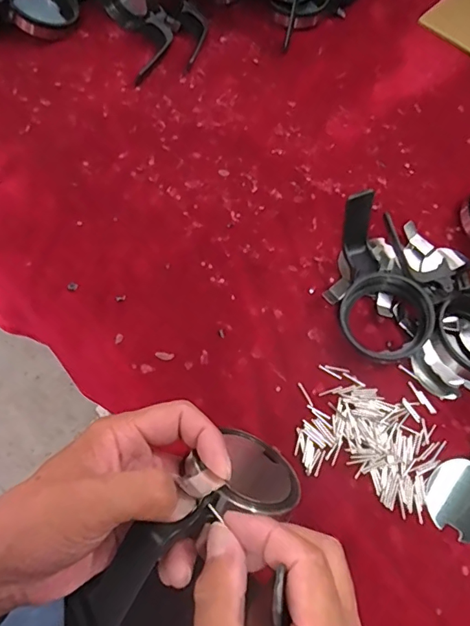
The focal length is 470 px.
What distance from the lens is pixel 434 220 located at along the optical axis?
0.459m

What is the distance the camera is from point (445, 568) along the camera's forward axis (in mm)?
329

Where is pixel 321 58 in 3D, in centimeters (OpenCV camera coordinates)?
(9.8, -28.9, 53.9)

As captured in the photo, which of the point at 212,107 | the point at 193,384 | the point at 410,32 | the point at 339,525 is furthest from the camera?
the point at 410,32

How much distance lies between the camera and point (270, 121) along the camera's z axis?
0.489 meters

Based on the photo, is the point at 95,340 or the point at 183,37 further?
the point at 183,37

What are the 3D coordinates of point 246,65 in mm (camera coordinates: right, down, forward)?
(12, -272, 522)

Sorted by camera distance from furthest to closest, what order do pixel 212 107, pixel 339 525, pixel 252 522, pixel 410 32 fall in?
pixel 410 32, pixel 212 107, pixel 339 525, pixel 252 522

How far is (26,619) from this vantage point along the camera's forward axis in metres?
0.367

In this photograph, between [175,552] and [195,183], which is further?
[195,183]

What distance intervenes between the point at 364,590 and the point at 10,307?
1.184ft

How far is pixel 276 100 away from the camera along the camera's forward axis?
503 mm

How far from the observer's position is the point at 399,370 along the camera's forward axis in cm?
38.3

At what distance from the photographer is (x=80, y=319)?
15.05 inches

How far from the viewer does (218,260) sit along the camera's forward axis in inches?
16.29

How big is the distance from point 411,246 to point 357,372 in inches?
5.36

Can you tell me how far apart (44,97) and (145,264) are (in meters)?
0.220

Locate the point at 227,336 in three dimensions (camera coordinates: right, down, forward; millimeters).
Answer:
(-6, 19, 382)

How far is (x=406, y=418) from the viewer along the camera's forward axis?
1.212 ft

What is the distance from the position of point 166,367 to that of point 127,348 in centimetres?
3.4

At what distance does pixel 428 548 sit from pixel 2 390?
39.63 inches

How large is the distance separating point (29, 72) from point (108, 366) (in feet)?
1.088

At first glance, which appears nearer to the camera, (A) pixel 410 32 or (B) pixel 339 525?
(B) pixel 339 525
